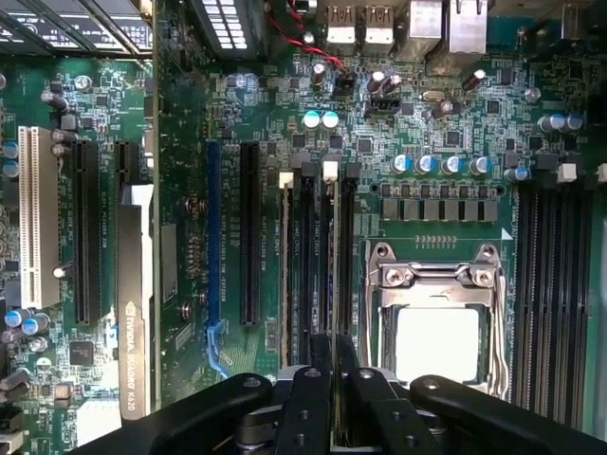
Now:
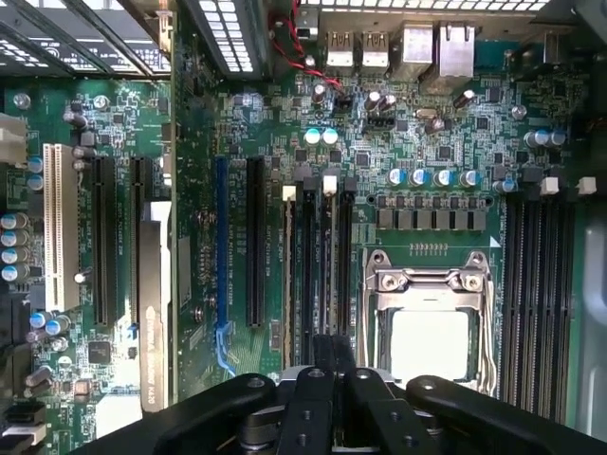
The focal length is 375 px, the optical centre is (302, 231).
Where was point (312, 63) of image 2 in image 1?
[311, 40]
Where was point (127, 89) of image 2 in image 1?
[111, 69]
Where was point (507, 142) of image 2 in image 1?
[520, 127]
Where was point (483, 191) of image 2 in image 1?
[494, 180]
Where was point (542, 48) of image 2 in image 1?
[559, 24]
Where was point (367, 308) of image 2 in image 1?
[370, 305]
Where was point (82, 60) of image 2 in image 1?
[62, 37]
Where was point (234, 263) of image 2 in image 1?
[227, 257]
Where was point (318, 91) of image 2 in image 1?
[317, 70]
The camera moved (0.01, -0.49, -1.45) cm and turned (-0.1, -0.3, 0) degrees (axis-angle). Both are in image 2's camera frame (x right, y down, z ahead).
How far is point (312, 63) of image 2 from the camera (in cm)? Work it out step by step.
Match in image 1: (311, 40)
Lens distortion: small
With the camera's turn undone = (311, 40) rotated by (0.1, 0.3, 0) degrees = (313, 39)
Parallax in y = 39 - 63 = -24 px
Pixels from centre = 39 - 231 = -192 px
Depth = (focal length * move down - pixels from centre * move ahead) / parallax = (375 * (-0.49) - (-192) * (-1.45)) / (-24) = (-183.75 - 278.4) / (-24) = -462.15 / (-24) = 19.3 cm
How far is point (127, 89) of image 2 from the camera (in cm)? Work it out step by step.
Match in image 1: (111, 69)
Lens distortion: small
With the camera's turn undone = (111, 69) rotated by (0.1, 0.3, 0) degrees = (113, 69)
Parallax in y = 69 - 89 = -20 px
Pixels from centre = 69 - 231 = -162 px
Depth = (focal length * move down - pixels from centre * move ahead) / parallax = (375 * (-0.49) - (-162) * (-1.45)) / (-20) = (-183.75 - 234.9) / (-20) = -418.65 / (-20) = 20.9 cm
